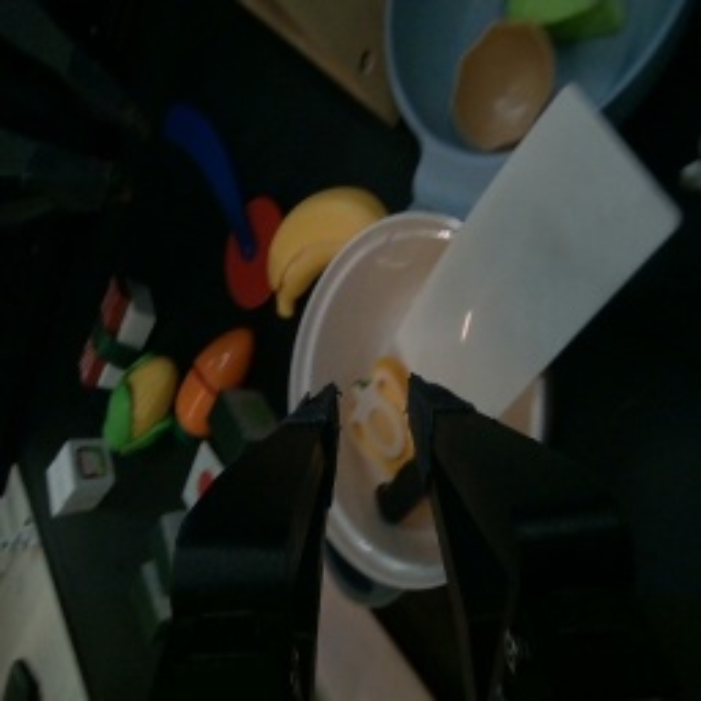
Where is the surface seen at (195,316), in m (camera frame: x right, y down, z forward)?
(-0.129, -0.023, 0.359)

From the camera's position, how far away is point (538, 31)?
0.611 feet

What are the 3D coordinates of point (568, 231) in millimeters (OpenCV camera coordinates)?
(68, -28, 134)

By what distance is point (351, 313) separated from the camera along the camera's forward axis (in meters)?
0.22

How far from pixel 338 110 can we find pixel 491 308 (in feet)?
0.57

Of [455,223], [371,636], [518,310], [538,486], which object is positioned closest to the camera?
[538,486]

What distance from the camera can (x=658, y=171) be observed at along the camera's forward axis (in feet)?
0.58

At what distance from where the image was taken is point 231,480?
87 millimetres

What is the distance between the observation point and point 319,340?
0.708 feet

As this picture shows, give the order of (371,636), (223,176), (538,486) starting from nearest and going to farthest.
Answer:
(538,486) < (371,636) < (223,176)

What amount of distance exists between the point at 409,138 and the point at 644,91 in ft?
0.40

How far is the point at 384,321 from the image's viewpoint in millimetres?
221

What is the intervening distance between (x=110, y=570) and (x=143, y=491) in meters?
0.08

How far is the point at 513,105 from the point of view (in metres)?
0.20

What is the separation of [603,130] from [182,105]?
0.37 m

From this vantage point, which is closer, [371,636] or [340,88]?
[371,636]

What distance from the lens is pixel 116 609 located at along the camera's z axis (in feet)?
1.33

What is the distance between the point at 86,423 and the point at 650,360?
512 mm

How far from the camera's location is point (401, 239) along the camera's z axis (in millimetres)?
195

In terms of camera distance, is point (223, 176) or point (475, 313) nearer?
point (475, 313)

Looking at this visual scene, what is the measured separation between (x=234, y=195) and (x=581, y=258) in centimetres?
25.7

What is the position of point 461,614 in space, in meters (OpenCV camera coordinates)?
(0.027, 0.047, 0.103)

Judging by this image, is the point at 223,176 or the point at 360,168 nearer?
the point at 360,168
